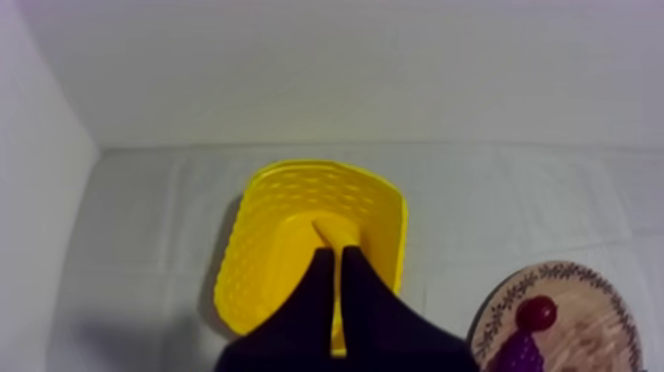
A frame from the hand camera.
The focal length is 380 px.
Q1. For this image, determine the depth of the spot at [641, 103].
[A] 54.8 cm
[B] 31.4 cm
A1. A

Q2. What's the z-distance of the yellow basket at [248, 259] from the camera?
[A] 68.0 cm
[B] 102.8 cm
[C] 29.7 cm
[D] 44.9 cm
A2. D

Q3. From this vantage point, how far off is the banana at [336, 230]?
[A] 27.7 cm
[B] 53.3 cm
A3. B

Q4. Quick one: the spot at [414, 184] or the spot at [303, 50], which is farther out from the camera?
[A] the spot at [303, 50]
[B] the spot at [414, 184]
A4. B

